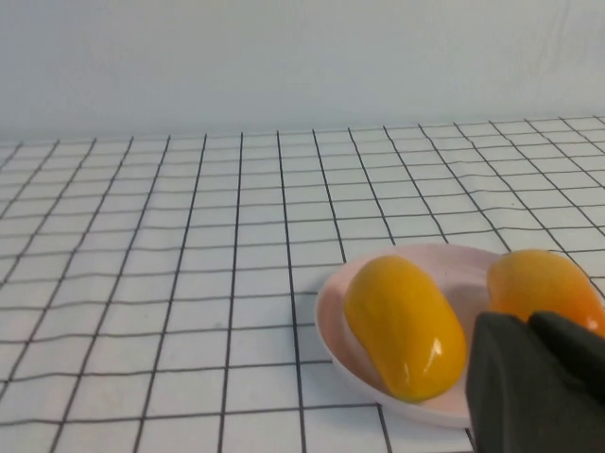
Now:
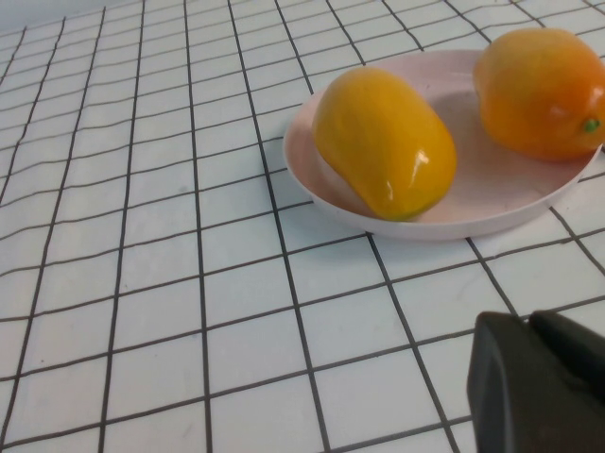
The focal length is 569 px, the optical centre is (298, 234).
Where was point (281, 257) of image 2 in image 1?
[297, 410]
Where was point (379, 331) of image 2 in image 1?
out of view
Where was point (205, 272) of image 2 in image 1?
[226, 411]
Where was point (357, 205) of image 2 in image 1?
[372, 375]
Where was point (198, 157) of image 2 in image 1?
[236, 296]
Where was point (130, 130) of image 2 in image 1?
[178, 258]
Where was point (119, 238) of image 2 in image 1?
[153, 361]
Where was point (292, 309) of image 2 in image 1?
out of view
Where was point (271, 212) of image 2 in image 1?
[294, 364]
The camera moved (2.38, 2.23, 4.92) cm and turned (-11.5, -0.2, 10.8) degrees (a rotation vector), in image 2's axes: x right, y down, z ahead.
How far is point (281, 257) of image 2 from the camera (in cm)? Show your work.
Match in image 1: (297, 410)
Lens distortion: small
With the camera's turn undone = (297, 410) rotated by (11.5, 0.2, -10.8) degrees = (320, 288)
Shift in x = 320 − 281 = 39 px
Pixels from centre = 320 − 298 = 22 px
Depth = (focal length × move right − pixels from centre × move ahead) / shift = (569 × 2.38 − 22 × 4.92) / 39 = (1354.22 − 108.24) / 39 = 1245.98 / 39 = 31.9 cm
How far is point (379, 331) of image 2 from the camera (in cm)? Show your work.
Match in image 1: out of view, so can't triangulate
Depth by eye ≈ 26.5 cm
